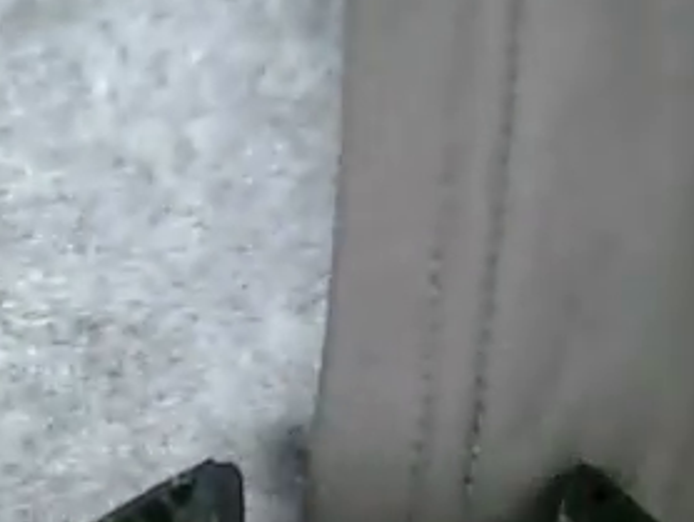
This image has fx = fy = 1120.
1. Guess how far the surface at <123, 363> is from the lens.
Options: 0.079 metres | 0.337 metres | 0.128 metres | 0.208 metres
0.128 metres
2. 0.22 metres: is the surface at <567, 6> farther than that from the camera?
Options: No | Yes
No
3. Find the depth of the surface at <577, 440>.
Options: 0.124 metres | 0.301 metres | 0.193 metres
0.124 metres
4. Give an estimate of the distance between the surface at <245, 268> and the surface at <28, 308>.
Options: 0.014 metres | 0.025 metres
0.025 metres
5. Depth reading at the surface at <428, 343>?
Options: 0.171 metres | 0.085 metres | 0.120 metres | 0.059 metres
0.120 metres
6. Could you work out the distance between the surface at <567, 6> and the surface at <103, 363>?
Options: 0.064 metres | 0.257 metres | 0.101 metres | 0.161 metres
0.064 metres
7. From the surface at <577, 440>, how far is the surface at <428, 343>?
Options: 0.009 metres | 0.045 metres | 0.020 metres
0.020 metres
